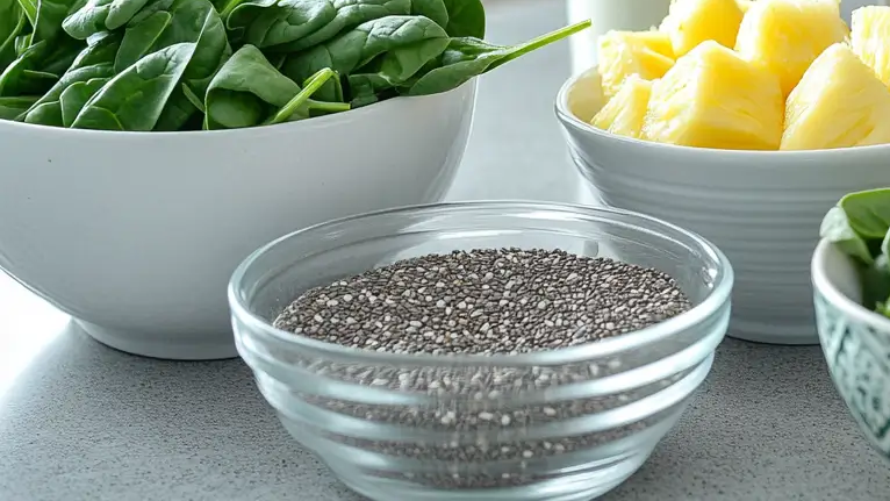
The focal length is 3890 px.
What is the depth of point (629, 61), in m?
1.055
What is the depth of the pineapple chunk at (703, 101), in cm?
101.4
